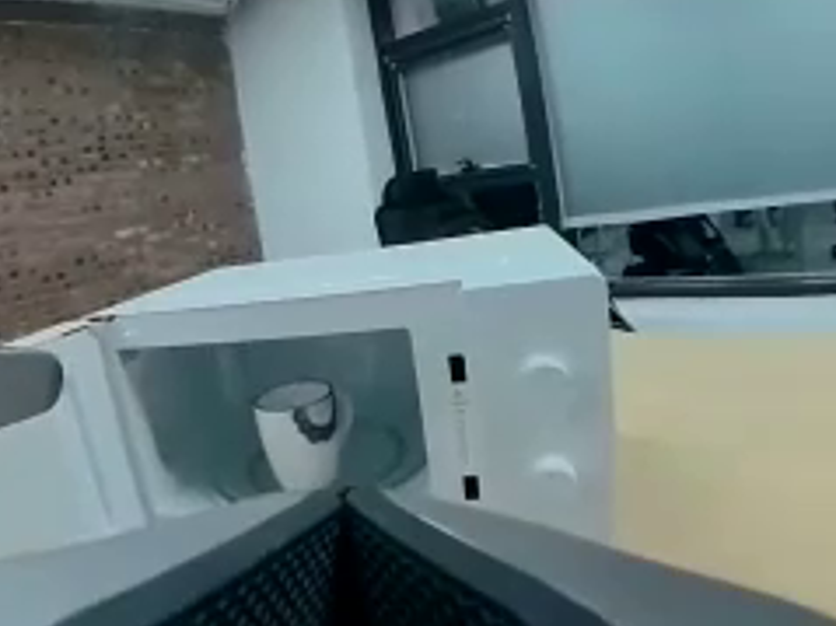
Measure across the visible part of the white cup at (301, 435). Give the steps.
Actual size ≈ 8.2 cm
Edge pixels: (260, 435), (348, 435)
Size in the image = 348 - 260 = 88 px
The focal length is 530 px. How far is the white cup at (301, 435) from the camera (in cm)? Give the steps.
Depth = focal length · actual size / size in the image = 530 · 8.2 / 88 = 49.4 cm
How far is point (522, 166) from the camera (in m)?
2.648
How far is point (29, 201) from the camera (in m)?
2.671
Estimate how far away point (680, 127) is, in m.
2.171
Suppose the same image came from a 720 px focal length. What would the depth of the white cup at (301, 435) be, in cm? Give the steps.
Depth = focal length · actual size / size in the image = 720 · 8.2 / 88 = 67.1 cm
